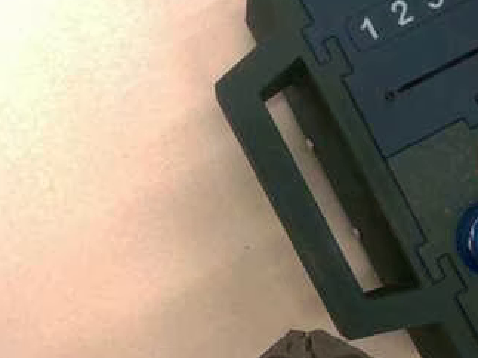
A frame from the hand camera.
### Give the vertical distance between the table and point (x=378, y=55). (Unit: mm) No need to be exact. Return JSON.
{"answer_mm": 87}

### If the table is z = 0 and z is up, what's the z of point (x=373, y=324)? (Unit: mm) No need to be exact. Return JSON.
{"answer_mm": 86}

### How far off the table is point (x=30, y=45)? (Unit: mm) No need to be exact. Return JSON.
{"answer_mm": 0}

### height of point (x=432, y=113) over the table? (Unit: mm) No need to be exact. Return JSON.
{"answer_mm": 87}

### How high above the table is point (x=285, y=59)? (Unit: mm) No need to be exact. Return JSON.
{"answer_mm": 88}

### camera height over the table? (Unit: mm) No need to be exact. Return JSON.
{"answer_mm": 342}

